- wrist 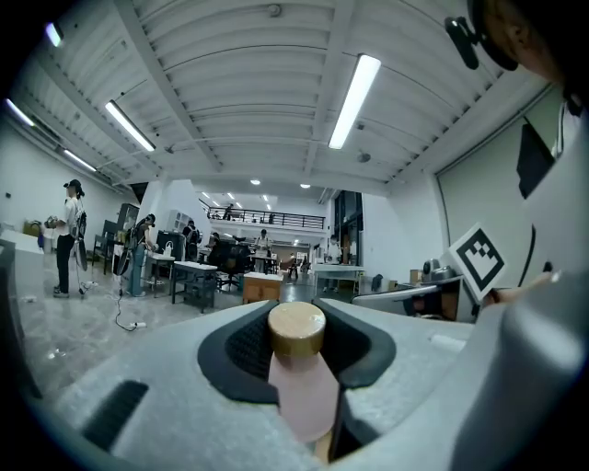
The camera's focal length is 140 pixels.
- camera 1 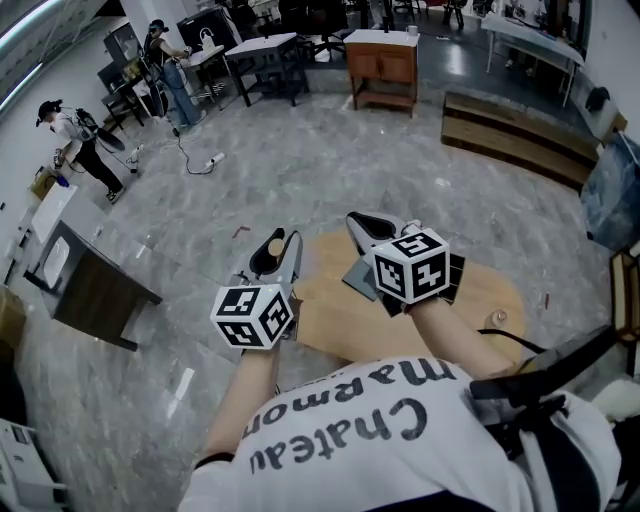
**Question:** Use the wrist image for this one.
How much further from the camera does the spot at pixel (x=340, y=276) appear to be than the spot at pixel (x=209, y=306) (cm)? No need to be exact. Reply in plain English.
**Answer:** Depth-wise, the spot at pixel (x=340, y=276) exceeds the spot at pixel (x=209, y=306) by 112 cm.

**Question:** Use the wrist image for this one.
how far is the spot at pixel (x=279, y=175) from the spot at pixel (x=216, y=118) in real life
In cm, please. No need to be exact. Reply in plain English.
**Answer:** A string stretched from the spot at pixel (x=216, y=118) to the spot at pixel (x=279, y=175) would measure 150 cm.

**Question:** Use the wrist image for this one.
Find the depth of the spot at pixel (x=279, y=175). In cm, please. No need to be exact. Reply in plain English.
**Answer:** From where the picture was taken, the spot at pixel (x=279, y=175) is about 267 cm away.

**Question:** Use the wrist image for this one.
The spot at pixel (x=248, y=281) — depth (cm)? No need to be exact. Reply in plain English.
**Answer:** The distance from the camera to the spot at pixel (x=248, y=281) is 199 cm.

